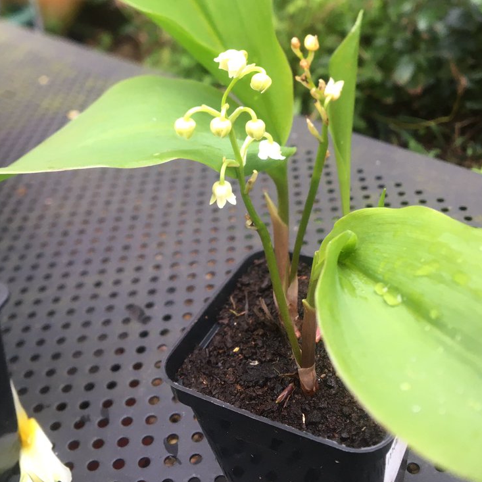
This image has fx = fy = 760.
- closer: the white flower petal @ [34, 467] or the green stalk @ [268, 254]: the green stalk
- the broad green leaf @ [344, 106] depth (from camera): 12.0 inches
